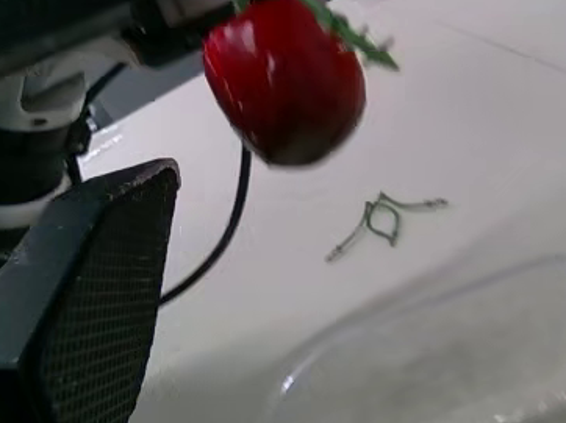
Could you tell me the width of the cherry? I'd estimate 2.4 centimeters.
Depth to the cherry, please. Roughly 10.4 centimeters from the viewpoint.
